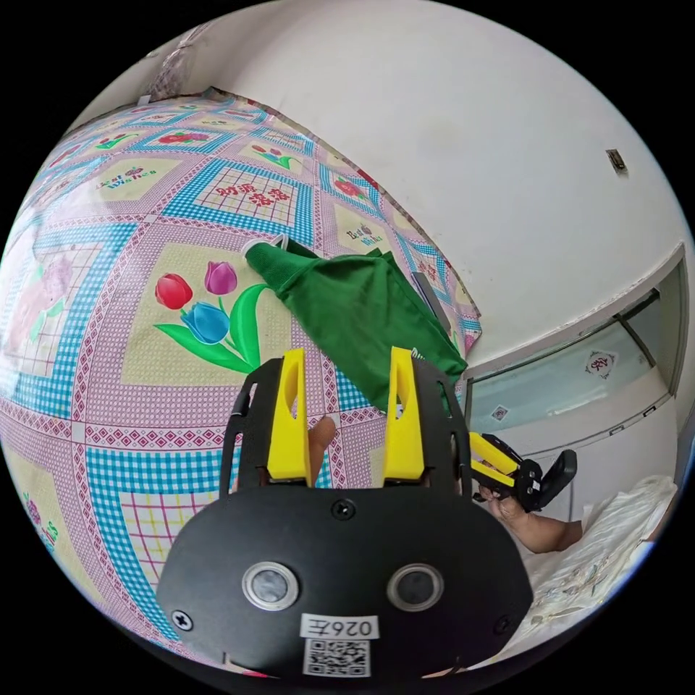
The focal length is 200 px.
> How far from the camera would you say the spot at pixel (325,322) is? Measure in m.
Roughly 0.220 m
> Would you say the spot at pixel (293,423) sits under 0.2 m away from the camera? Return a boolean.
True
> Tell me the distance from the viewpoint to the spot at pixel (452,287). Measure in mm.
Roughly 609 mm
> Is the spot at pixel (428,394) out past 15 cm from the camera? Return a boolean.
False
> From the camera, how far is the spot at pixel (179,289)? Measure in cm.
Roughly 14.4 cm
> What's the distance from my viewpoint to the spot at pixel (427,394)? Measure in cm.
Roughly 8.9 cm
